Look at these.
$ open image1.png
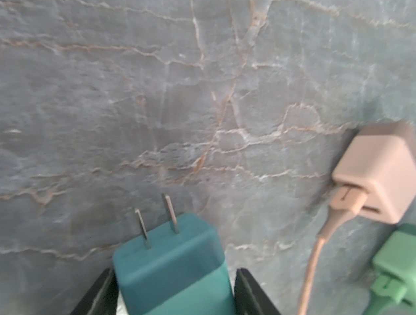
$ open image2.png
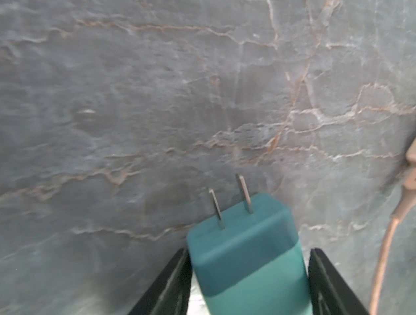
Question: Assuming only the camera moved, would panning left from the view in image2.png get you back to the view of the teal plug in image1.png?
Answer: No

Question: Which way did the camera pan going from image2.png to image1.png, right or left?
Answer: Right

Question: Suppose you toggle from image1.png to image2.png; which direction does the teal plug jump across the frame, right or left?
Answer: Right

